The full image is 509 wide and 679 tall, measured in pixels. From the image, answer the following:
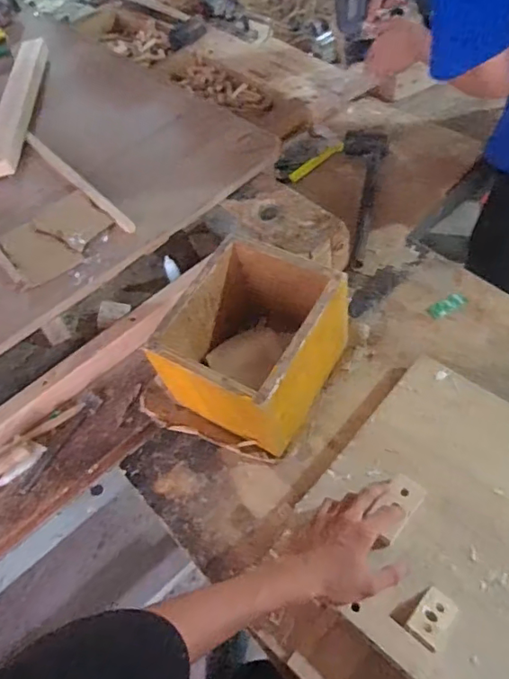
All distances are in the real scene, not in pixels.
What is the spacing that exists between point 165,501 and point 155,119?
29.84 inches

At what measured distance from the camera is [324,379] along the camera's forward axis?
0.762 m

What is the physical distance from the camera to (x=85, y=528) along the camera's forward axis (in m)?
1.537

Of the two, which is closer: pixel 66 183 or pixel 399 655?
pixel 399 655

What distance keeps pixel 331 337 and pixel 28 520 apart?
504 mm

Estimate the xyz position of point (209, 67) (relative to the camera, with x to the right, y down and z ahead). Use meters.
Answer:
(-0.108, -0.651, 1.255)

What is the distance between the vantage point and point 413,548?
0.610 metres

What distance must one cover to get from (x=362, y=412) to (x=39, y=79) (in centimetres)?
102.0

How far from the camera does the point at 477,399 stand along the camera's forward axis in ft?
2.282

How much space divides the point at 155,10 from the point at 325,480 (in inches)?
54.73

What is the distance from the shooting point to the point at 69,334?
925 mm

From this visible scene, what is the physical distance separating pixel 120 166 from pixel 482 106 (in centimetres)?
75.1

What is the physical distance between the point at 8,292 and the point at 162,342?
30.4 centimetres

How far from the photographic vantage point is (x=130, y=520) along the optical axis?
5.150 ft

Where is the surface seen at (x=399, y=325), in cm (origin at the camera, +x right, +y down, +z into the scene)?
(22.6, -2.2, 81.7)

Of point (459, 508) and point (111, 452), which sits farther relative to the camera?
point (111, 452)

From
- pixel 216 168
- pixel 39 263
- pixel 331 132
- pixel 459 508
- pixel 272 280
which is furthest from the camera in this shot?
pixel 331 132

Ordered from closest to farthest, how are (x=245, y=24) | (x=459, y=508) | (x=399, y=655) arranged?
1. (x=399, y=655)
2. (x=459, y=508)
3. (x=245, y=24)

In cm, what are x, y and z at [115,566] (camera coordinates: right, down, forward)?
(-38.9, 63.5, 147.2)

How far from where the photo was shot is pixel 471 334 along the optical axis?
79.6 centimetres

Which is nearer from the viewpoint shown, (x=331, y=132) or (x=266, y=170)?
(x=266, y=170)

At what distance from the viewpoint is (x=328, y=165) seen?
1062 millimetres

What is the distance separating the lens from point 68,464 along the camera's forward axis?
0.771 m
